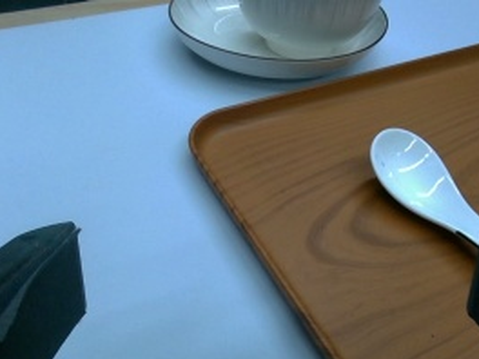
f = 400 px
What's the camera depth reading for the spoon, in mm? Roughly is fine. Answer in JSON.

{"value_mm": 221}

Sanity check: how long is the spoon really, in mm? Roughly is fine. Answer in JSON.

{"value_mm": 78}

